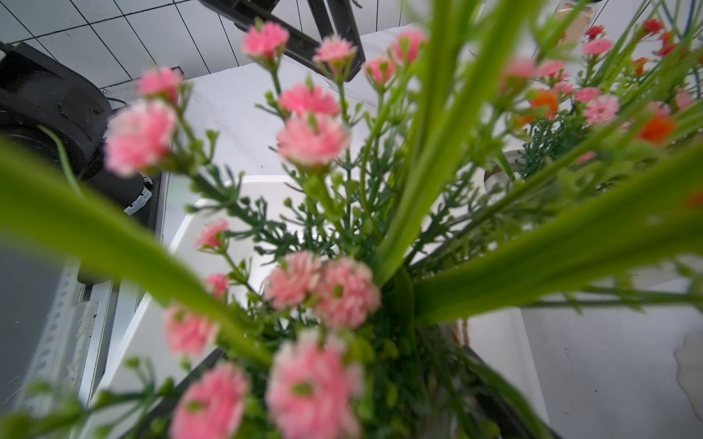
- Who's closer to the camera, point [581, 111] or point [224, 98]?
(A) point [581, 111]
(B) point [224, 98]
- A
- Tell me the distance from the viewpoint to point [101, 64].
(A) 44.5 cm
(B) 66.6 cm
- A
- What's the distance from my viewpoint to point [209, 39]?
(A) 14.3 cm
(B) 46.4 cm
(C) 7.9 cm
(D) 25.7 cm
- B
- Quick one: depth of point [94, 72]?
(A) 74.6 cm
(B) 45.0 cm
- B
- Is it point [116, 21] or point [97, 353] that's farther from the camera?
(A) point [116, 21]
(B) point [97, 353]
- A
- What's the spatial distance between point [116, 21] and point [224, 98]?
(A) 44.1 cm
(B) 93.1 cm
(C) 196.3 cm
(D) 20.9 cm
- D
